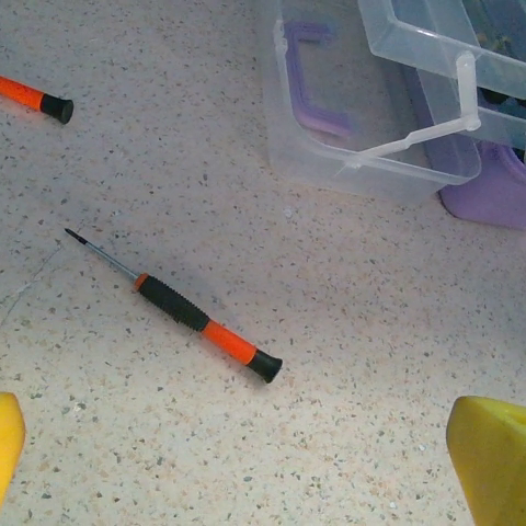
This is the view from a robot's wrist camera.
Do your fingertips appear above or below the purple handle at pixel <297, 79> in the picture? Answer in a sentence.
The fingertips appear below the purple handle at pixel <297, 79> in the picture.

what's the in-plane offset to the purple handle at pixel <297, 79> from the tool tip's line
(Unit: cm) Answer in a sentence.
Pointing the fingers straight at the purple handle at pixel <297, 79> calls for a shift of 5.3 cm right and 4.7 cm up.

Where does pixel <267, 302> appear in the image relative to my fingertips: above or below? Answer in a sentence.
Pixel <267, 302> appears above the fingertips in the image.

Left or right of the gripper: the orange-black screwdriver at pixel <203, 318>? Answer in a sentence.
From the hand's current position, the orange-black screwdriver at pixel <203, 318> is to the left.

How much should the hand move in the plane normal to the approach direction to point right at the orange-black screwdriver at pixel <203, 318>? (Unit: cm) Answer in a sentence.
The alignment correction needed for the orange-black screwdriver at pixel <203, 318> in the end effector's frame is 1.7 cm left and 6.3 cm down.

